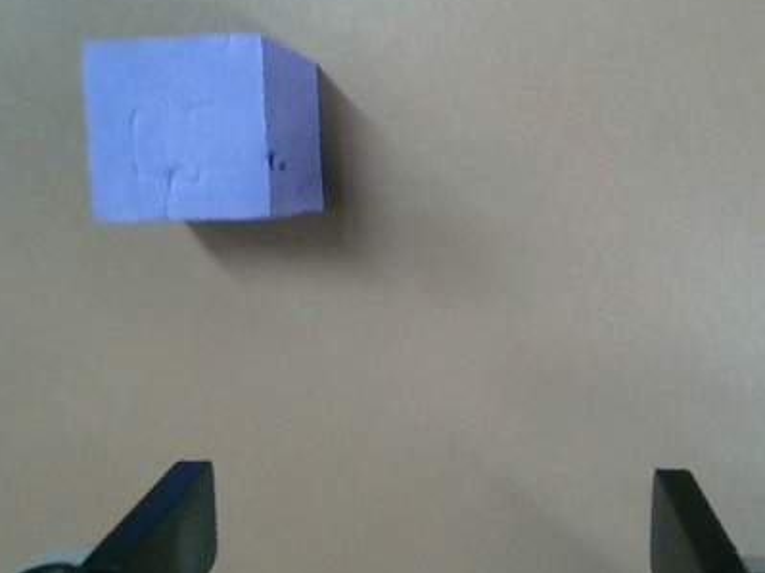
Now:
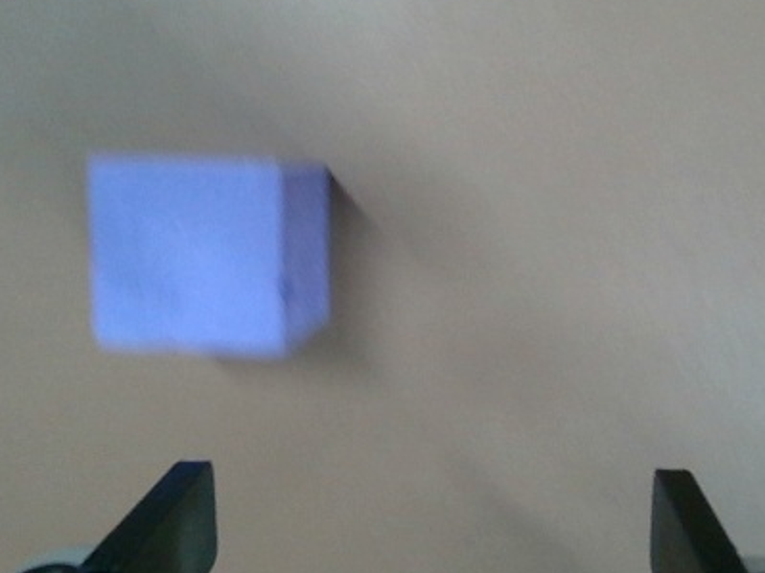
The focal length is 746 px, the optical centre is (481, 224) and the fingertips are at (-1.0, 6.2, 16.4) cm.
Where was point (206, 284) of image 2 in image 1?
[196, 159]
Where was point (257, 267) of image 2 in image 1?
[246, 138]
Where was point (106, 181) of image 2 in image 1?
[98, 60]
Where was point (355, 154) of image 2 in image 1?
[342, 46]
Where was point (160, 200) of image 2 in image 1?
[150, 77]
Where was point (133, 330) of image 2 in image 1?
[128, 208]
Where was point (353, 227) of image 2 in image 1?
[343, 118]
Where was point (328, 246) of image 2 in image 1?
[319, 134]
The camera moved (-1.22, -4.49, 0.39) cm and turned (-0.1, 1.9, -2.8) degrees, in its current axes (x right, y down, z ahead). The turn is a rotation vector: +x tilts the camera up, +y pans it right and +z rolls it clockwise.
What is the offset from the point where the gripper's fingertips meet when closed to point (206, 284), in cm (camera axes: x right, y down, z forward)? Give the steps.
In image 1: (196, 159)
Lens distortion: small
Corrected for the turn = (196, 159) rotated by (0.1, -1.9, 2.8) degrees = (171, 142)
Parallax in y = 142 - 284 = -142 px
Pixels from centre = 142 - 224 = -82 px
Depth = (focal length * move down - pixels from centre * move ahead) / parallax = (746 * (-4.49) - (-82) * 0.39) / (-142) = (-3349.54 - (-31.98)) / (-142) = -3317.56 / (-142) = 23.4 cm
Right of the camera = (x - centre x) * depth / focal length = (206 - 481) * 23.4 / 746 = -8.6 cm
Down from the camera = (y - centre y) * depth / focal length = (284 - 224) * 23.4 / 746 = 1.9 cm
Offset = (right, down, depth) - fingertips = (-8.6, 1.9, 23.4) - (-1.0, 6.2, 16.4) = (-7.6, -4.3, 7.0) cm
Is that point where the fingertips would close? no
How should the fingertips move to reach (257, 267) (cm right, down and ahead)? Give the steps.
In image 1: (246, 138)
Lens distortion: small
Corrected for the turn = (246, 138) rotated by (0.1, -1.9, 2.8) degrees = (223, 124)
Parallax in y = 124 - 267 = -143 px
Pixels from centre = 124 - 224 = -100 px
Depth = (focal length * move down - pixels from centre * move ahead) / parallax = (746 * (-4.49) - (-100) * 0.39) / (-143) = (-3349.54 - (-39)) / (-143) = -3310.54 / (-143) = 23.2 cm
Right of the camera = (x - centre x) * depth / focal length = (257 - 481) * 23.2 / 746 = -7.0 cm
Down from the camera = (y - centre y) * depth / focal length = (267 - 224) * 23.2 / 746 = 1.3 cm
Offset = (right, down, depth) - fingertips = (-7.0, 1.3, 23.2) - (-1.0, 6.2, 16.4) = (-6.0, -4.9, 6.8) cm
Is that point where the fingertips would close? no
